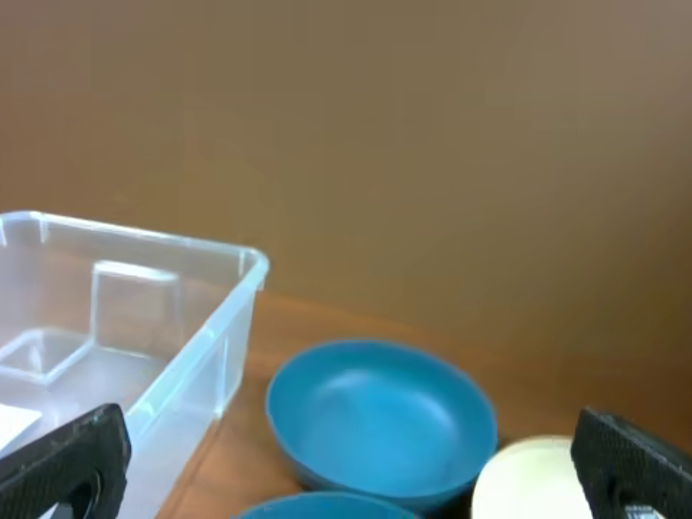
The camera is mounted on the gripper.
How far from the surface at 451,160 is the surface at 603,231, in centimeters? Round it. Around 20 cm.
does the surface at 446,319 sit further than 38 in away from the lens No.
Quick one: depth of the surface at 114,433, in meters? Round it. The surface at 114,433 sits about 0.09 m away.
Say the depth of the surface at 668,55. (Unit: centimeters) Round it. I'd say 48 cm.
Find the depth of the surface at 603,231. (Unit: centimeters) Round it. Depth: 56 cm.
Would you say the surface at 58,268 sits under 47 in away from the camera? Yes.
